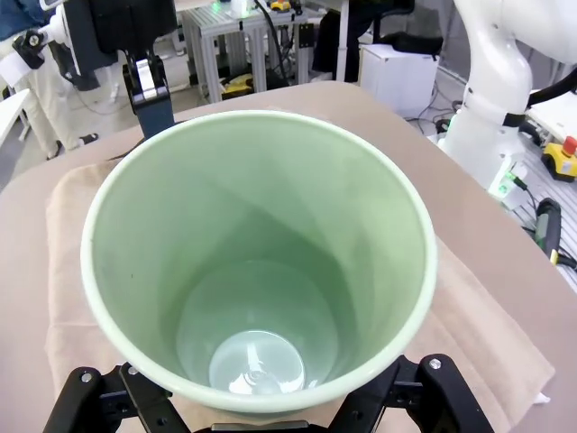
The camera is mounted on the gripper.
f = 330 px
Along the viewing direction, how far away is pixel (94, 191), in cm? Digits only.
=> 32.4
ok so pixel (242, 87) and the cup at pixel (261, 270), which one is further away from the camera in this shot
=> pixel (242, 87)
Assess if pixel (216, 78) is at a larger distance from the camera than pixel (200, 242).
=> Yep.
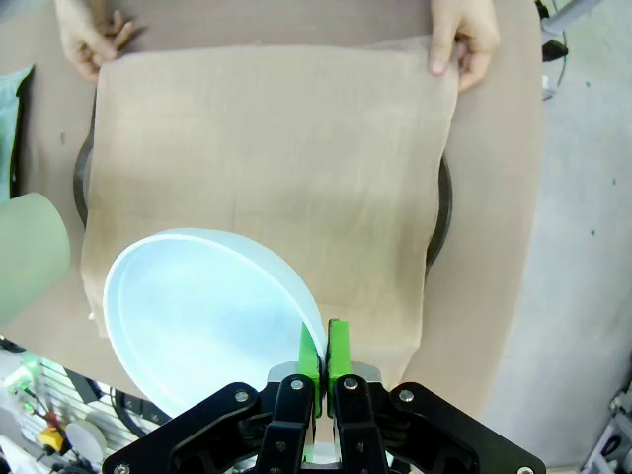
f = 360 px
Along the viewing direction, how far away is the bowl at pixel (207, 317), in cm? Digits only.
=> 16.7
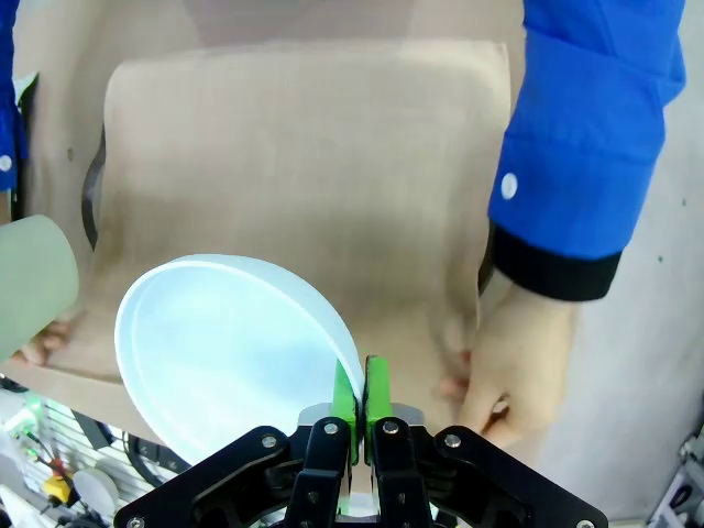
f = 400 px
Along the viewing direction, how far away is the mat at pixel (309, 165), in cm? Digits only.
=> 35.1
